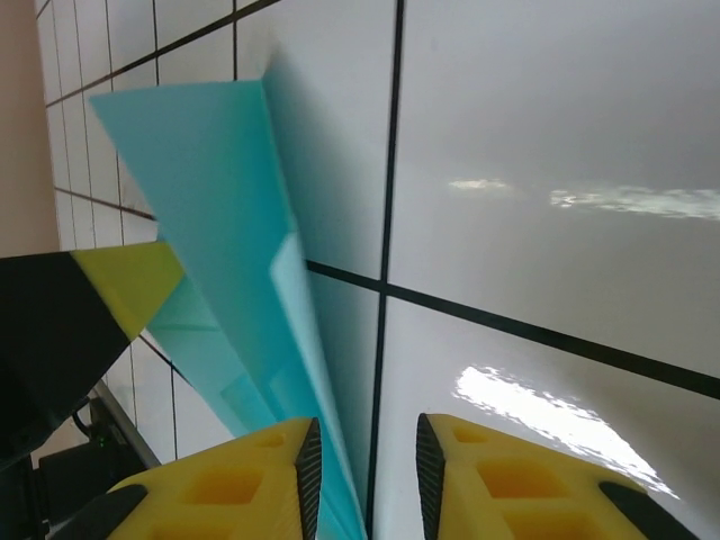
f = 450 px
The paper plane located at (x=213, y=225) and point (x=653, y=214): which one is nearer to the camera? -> point (x=653, y=214)
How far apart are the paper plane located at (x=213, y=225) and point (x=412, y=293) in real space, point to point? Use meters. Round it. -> approximately 0.07 m
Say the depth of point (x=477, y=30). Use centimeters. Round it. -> approximately 11 cm
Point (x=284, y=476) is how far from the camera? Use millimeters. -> approximately 67 mm
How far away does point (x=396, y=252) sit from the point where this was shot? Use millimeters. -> approximately 137 mm
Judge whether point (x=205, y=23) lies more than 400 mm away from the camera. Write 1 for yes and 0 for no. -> 0
